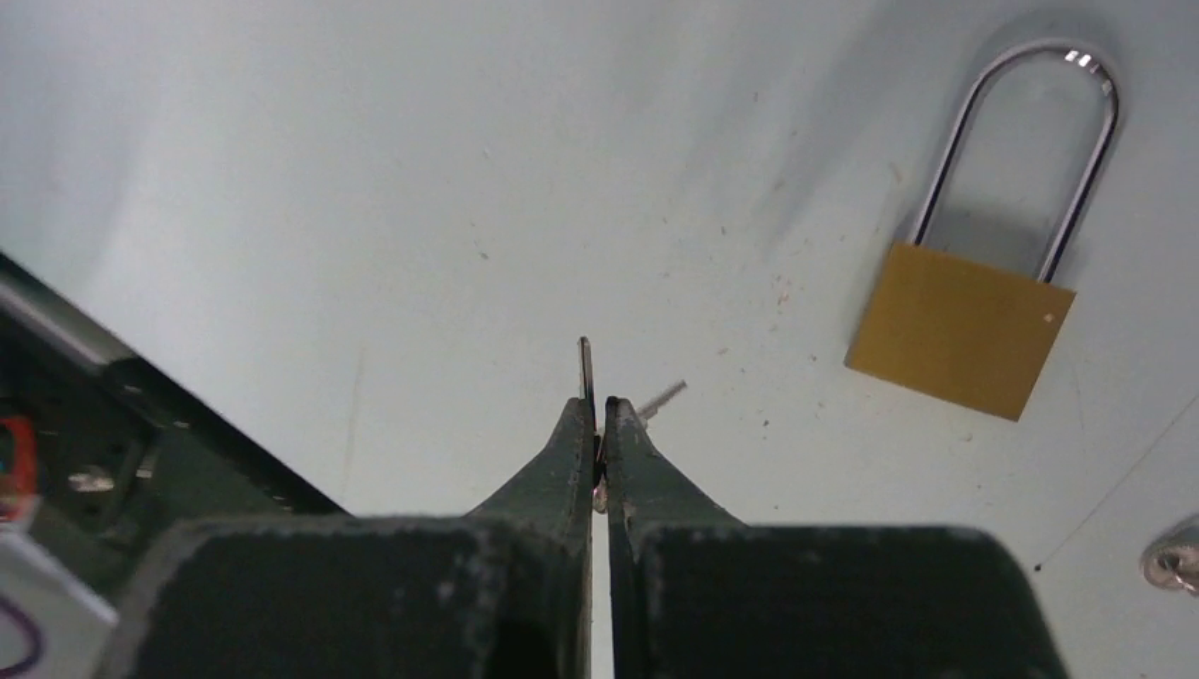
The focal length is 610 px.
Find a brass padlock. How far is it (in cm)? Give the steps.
Pixel: (963, 318)
Edges: (931, 393), (1075, 47)
Apparent size = sqrt((1075 - 931)^2 + (393 - 47)^2) = 375 px
Real size ≈ 11.5 cm
Distance from the camera = focal length * real size / apparent size = 610 * 11.5 / 375 = 18.7 cm
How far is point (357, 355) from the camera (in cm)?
26.1
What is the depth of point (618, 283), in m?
0.231
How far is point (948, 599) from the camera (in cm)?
3.2
